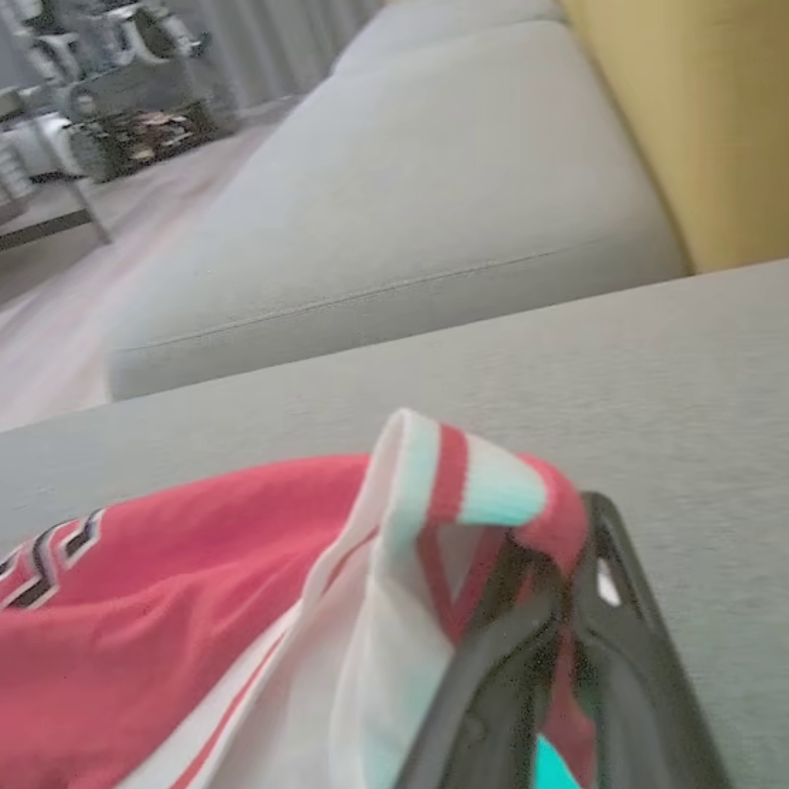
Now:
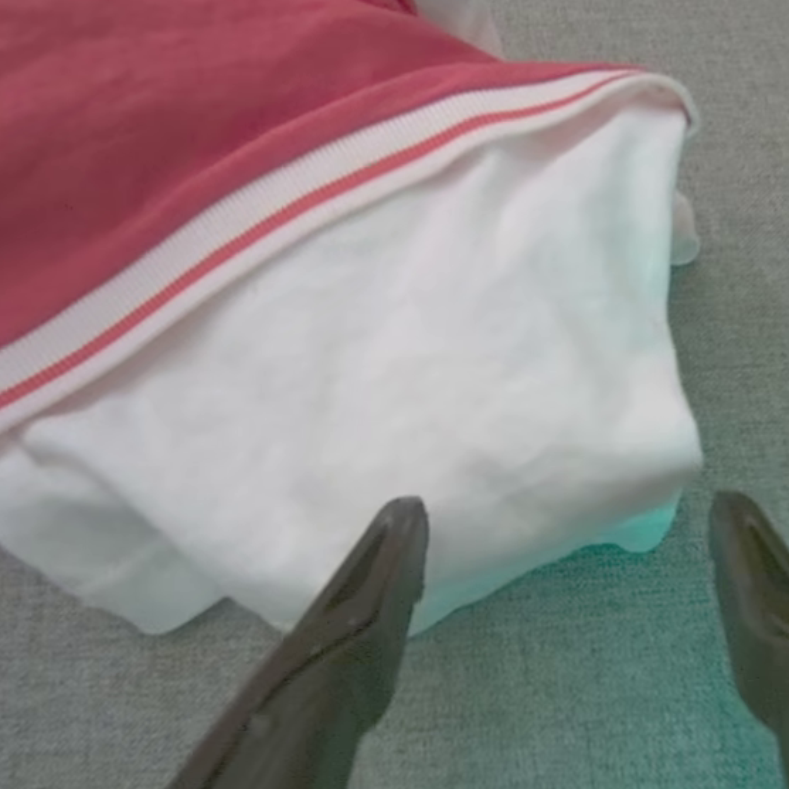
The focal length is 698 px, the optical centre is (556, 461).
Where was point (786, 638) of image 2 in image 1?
on the gripper
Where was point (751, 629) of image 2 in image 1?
on the gripper
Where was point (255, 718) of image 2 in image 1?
on the gripper
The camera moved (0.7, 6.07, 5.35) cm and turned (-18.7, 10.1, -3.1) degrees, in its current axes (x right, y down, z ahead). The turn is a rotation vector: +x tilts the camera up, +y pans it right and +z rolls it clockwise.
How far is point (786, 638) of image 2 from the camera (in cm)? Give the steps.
Match in image 1: it moves with the camera, so can't triangulate
Depth by eye ≈ 7.9 cm
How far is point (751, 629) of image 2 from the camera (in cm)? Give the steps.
Match in image 1: it moves with the camera, so can't triangulate
Depth by eye ≈ 8.3 cm
